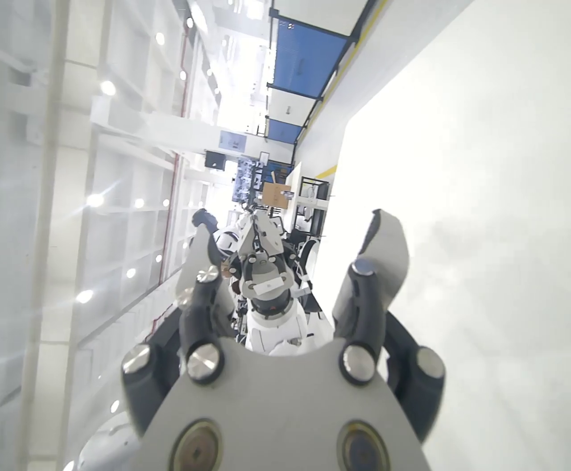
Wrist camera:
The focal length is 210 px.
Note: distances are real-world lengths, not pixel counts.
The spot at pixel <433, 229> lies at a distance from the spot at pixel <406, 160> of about 13.7 centimetres.
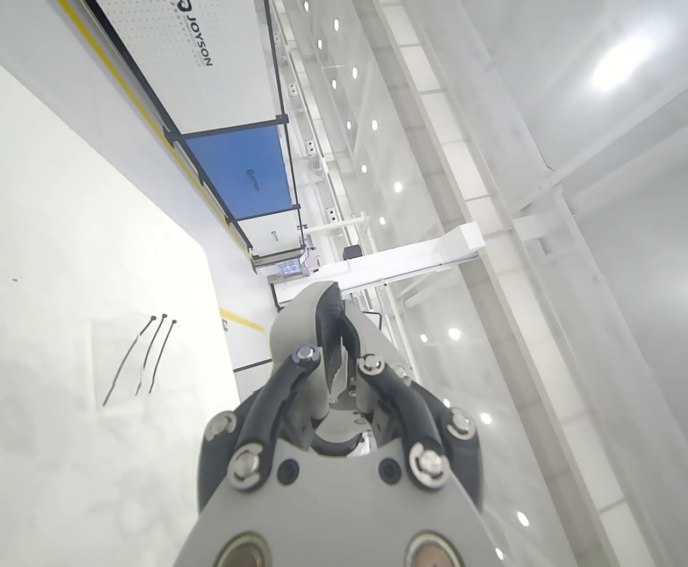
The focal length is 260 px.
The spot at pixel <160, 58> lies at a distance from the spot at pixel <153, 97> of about 28.6 centimetres.
